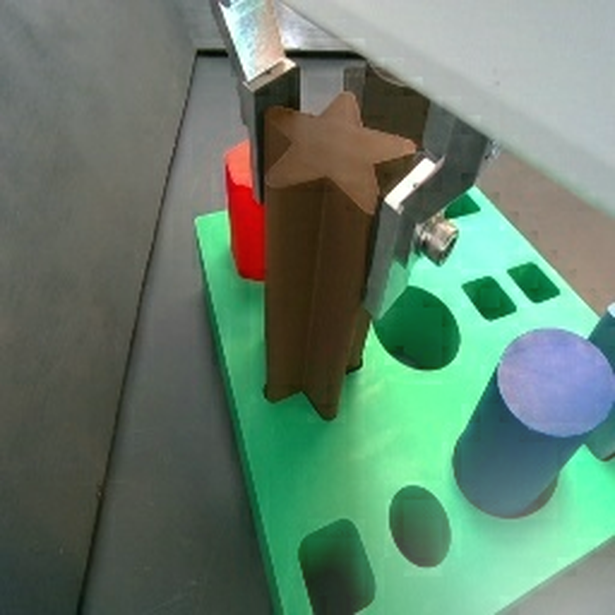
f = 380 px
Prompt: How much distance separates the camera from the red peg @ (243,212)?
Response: 214mm.

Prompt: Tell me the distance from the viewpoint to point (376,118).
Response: 424mm.

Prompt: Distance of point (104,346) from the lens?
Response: 245mm.

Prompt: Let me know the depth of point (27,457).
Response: 185mm.

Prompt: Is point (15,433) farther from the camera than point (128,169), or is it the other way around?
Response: Point (128,169).

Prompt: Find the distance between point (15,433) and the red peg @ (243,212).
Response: 143mm.

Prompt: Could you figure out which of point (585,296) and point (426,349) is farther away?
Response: Point (585,296).

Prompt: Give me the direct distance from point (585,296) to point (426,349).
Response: 175mm.

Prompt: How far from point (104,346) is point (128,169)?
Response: 145mm.

